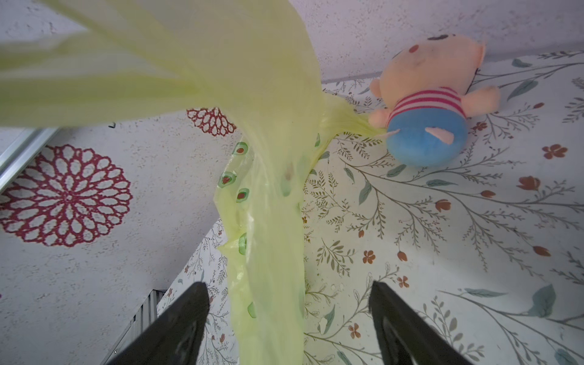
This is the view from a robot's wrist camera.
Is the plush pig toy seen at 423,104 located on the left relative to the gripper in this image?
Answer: no
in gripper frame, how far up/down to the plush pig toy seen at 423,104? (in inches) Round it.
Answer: Up: 2 in.
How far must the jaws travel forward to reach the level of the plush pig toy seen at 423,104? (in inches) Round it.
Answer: Approx. 8 in.
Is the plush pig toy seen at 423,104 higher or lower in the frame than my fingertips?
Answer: Higher.
